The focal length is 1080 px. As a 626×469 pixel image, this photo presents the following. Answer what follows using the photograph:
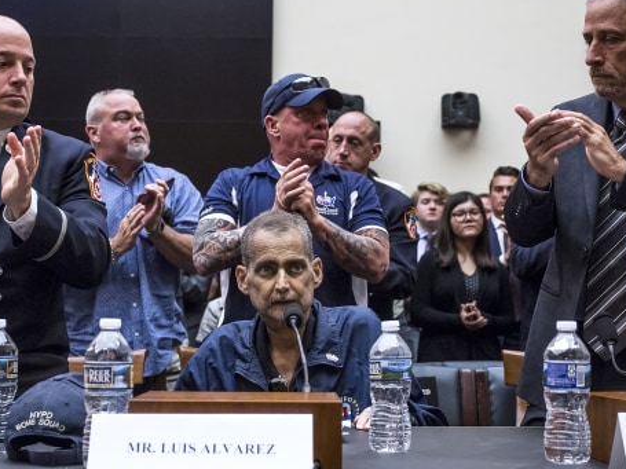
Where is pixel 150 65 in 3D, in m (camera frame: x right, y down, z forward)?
(-1.13, -1.18, 7.57)

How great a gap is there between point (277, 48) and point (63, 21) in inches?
58.7

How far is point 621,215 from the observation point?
7.55 ft

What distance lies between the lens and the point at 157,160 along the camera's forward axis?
749 cm

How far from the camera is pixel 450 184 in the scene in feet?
25.3

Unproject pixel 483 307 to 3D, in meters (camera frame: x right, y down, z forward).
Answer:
(0.81, 0.34, 5.12)

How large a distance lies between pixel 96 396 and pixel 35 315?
0.54 metres

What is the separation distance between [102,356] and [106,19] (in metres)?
5.97

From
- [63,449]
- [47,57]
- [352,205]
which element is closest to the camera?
[63,449]

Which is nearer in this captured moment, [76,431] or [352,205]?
[76,431]

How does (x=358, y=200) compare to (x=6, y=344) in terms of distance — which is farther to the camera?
(x=358, y=200)

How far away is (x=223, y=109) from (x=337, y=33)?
0.99 meters

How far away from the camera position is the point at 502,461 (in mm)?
1847

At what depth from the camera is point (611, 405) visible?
180 cm

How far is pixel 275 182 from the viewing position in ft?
11.1

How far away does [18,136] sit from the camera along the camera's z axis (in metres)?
2.55

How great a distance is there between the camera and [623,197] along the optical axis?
2150mm

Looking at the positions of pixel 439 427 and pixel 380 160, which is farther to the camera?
pixel 380 160

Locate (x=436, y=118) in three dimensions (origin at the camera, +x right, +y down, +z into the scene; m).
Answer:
(0.88, -0.82, 7.72)

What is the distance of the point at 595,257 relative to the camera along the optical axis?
2.31 meters

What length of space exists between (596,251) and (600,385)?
0.94 feet

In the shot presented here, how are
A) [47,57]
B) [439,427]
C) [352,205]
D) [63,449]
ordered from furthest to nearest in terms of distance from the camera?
1. [47,57]
2. [352,205]
3. [439,427]
4. [63,449]

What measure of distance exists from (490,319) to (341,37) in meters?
3.31
